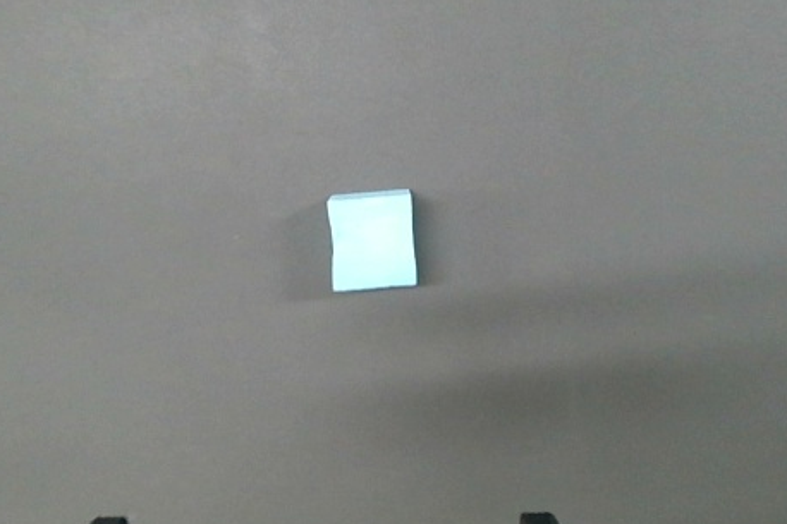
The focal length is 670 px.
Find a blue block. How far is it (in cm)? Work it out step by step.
Pixel: (370, 222)
Opposite edges: (368, 193), (375, 287)
Apparent size = √((375 − 368)² + (287 − 193)²) = 94 px
Actual size ≈ 6.5 cm
Distance = focal length × actual size / apparent size = 670 × 6.5 / 94 = 46.3 cm
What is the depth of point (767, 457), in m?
0.53
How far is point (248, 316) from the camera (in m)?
0.52
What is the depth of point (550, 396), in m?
0.52
